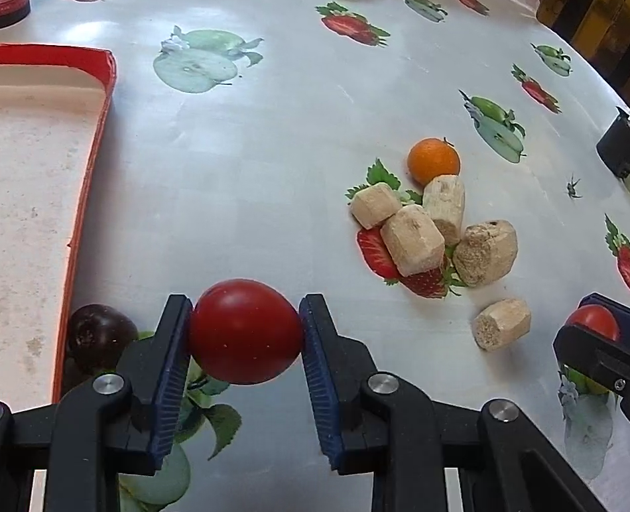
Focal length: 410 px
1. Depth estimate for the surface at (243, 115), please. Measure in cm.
24.5
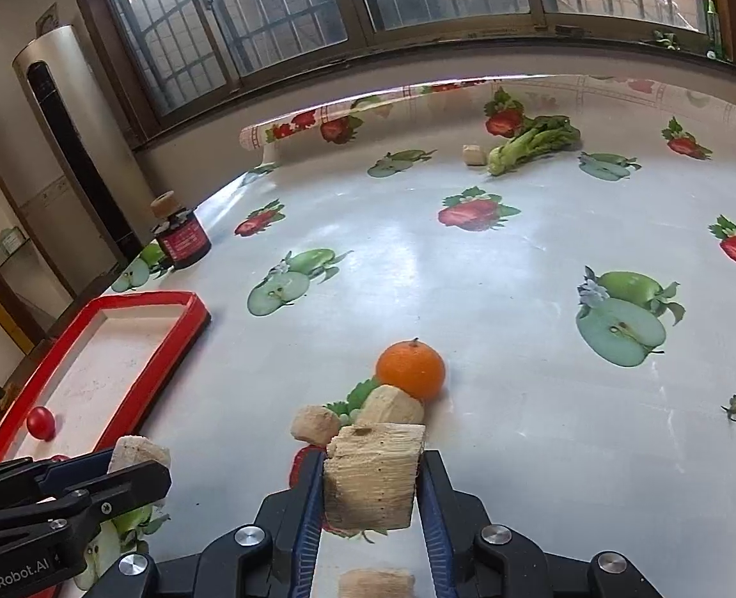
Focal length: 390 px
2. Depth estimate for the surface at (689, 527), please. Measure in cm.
10.7
